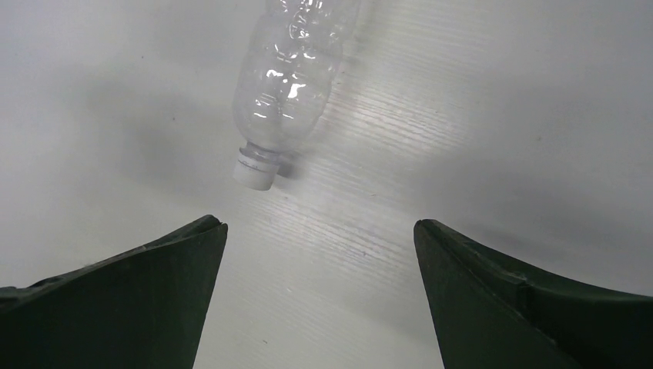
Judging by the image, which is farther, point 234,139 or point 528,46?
point 234,139

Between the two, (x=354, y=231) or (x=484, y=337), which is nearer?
(x=484, y=337)

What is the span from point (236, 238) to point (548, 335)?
26.6cm

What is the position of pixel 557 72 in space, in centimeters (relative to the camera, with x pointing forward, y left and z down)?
(21.2, -15.1, -7.1)

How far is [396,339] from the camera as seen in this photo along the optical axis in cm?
25.8

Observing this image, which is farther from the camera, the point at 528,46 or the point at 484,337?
the point at 528,46

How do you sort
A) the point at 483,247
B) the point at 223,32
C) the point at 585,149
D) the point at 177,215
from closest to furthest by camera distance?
the point at 483,247 → the point at 585,149 → the point at 223,32 → the point at 177,215

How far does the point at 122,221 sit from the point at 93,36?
0.19 m

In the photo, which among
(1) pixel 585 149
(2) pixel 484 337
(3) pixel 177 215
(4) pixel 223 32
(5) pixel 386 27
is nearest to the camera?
(2) pixel 484 337

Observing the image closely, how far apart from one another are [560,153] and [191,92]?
29.7cm

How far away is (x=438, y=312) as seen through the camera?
119mm

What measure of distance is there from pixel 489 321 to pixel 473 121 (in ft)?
0.58

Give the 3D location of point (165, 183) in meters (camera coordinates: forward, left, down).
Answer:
(0.319, 0.153, 0.000)

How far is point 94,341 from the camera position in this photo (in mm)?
67

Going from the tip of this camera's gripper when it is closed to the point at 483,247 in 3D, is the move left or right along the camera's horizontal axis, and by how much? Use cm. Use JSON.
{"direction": "right", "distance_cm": 5.4}

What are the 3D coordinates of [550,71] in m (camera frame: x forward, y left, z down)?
(0.213, -0.147, -0.072)

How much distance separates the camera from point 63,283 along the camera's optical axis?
0.07 meters

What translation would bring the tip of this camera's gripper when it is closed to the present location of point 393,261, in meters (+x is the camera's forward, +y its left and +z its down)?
(0.105, -0.056, 0.042)

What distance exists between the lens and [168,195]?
31.9 centimetres

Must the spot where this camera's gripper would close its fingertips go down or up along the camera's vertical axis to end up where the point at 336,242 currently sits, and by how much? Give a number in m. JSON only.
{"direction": "down", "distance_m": 0.030}

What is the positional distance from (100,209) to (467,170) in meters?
0.36

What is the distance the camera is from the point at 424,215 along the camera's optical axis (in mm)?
245

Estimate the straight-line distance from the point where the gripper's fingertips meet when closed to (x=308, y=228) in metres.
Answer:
0.13

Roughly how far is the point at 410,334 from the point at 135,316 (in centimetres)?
22.3

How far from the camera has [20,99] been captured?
37.8cm

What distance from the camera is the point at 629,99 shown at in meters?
0.20

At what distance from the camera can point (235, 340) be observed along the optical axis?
0.31m
